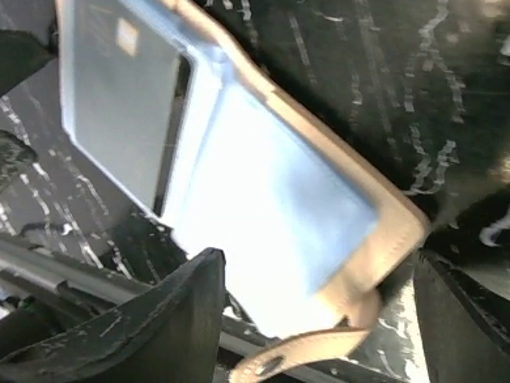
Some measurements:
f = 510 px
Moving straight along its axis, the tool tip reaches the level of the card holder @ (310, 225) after 0.6 inches.
